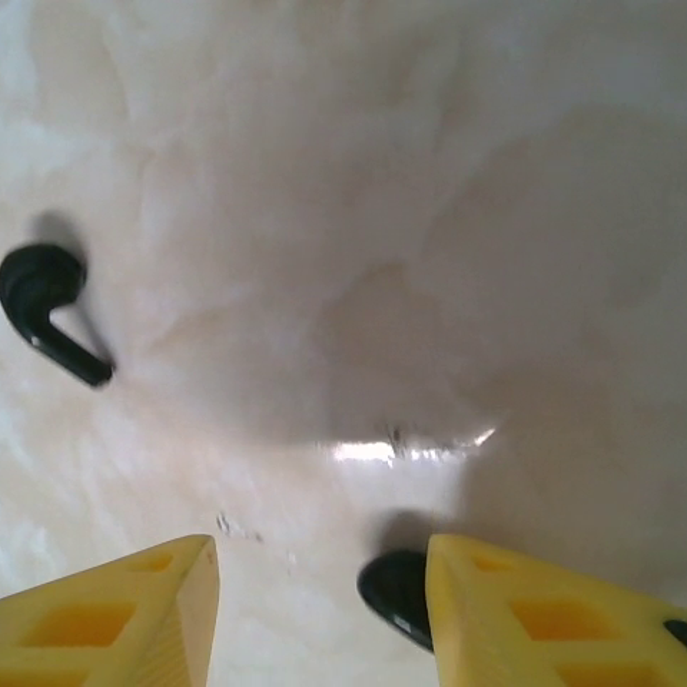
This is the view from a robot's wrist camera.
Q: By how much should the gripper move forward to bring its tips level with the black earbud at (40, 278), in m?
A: 0.038 meters
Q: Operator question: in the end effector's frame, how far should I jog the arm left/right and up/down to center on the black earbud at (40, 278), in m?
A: Left by 0.056 meters, up by 0.037 meters
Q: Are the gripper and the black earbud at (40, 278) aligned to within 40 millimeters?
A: No
